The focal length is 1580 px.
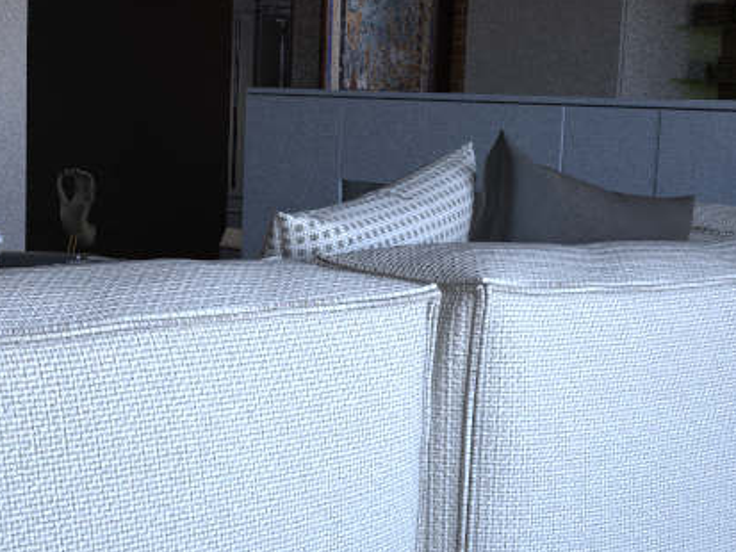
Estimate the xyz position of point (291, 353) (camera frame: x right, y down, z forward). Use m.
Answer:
(-0.07, 0.07, 1.41)

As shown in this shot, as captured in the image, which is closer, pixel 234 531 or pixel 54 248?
pixel 234 531

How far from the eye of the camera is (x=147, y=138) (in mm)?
8973

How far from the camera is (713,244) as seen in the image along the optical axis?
2005 millimetres

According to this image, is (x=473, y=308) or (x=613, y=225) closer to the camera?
(x=473, y=308)

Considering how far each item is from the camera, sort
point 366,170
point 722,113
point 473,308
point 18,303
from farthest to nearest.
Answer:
point 366,170 > point 722,113 > point 473,308 > point 18,303

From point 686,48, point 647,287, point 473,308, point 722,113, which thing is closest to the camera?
point 473,308

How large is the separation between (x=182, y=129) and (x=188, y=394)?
7493mm

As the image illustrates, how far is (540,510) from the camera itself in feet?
5.31

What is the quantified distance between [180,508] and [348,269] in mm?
464

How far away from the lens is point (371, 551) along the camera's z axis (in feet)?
4.82

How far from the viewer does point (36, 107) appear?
988 cm

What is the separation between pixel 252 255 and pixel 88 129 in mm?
4533

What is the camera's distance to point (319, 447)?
1416 mm

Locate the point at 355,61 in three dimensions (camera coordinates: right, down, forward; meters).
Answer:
(-0.07, -1.10, 8.18)

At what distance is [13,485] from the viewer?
1.20m

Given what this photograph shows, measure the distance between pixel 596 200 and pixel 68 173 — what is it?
196cm

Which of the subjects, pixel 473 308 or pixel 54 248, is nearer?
pixel 473 308

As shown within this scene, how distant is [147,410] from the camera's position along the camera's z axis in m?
1.29

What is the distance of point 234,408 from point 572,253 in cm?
57

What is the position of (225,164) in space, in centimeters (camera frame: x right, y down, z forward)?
(-76, -59, 843)

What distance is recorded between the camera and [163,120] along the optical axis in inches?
348

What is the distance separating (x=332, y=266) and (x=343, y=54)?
6497 millimetres
